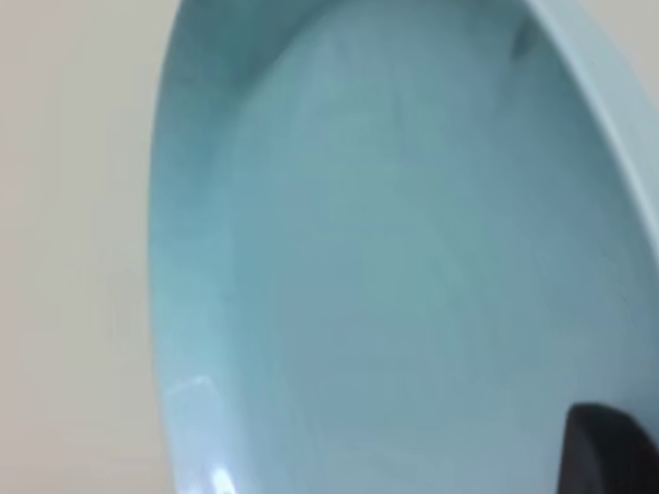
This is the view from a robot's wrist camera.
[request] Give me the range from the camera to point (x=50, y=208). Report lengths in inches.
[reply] Approx. 22.5 inches
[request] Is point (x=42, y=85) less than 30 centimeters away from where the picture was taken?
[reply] No
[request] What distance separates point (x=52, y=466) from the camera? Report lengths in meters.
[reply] Approx. 0.602 meters
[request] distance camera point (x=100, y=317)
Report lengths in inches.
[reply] Approx. 22.3 inches
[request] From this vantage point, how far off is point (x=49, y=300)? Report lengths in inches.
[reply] Approx. 22.8 inches
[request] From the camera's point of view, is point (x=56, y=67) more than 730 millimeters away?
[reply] No
